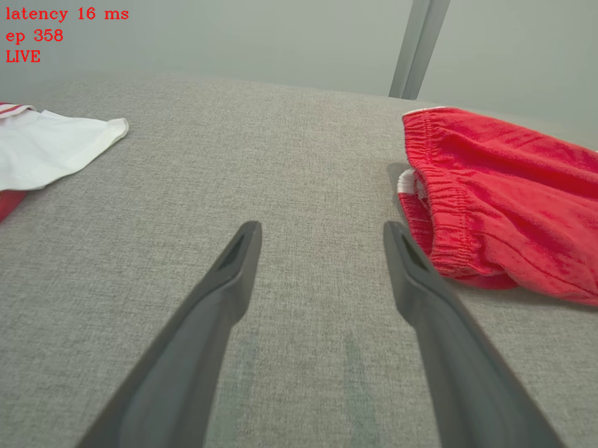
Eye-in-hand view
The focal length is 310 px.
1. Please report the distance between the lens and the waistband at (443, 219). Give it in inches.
6.4
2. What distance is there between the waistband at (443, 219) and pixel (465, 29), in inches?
24.3
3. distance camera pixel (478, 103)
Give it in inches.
26.4
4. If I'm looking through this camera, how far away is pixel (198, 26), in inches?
23.5
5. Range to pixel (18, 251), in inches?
6.7
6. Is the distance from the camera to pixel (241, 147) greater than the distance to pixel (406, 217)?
yes
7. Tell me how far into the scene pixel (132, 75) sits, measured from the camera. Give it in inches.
13.9
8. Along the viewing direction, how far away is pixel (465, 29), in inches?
22.5
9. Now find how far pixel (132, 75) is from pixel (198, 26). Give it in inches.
13.0
